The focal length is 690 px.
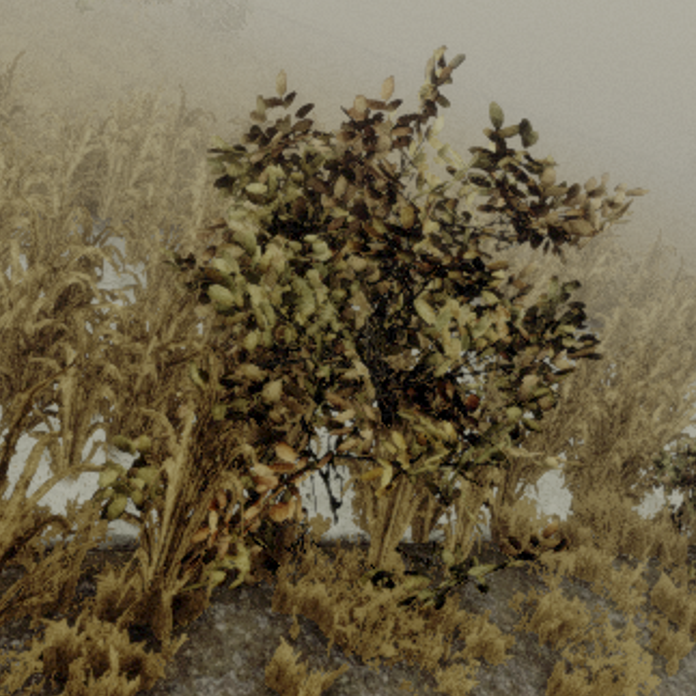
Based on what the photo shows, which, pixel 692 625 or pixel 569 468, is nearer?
pixel 692 625

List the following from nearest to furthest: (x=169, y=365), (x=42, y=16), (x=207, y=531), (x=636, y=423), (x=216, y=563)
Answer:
(x=207, y=531) → (x=216, y=563) → (x=169, y=365) → (x=636, y=423) → (x=42, y=16)

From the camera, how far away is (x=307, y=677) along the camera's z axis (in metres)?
4.69

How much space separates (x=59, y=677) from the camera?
4128 mm

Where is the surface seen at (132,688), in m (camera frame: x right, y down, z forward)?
(-1.16, 1.82, 3.96)

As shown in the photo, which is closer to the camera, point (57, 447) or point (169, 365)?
point (57, 447)

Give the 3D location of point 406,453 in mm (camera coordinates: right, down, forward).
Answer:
(372, 637, 4374)

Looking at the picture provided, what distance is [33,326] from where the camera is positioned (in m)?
5.72

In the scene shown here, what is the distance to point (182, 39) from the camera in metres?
23.6

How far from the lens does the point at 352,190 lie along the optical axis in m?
4.83

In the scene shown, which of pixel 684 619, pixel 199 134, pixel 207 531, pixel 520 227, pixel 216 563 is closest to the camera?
pixel 207 531

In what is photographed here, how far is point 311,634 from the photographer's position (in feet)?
16.4

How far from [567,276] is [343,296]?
8614mm

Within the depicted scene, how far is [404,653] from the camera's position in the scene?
5122mm

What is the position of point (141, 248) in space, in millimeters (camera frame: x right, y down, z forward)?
(-2678, -1330, 8980)

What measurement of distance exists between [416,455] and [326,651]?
145 cm

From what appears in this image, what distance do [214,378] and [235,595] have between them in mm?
1993

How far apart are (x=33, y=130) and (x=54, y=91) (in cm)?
160

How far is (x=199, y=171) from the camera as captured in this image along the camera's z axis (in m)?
9.49

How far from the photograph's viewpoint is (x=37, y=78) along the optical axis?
13.1 m

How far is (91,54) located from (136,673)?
655 inches

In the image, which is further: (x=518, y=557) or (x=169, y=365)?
(x=169, y=365)
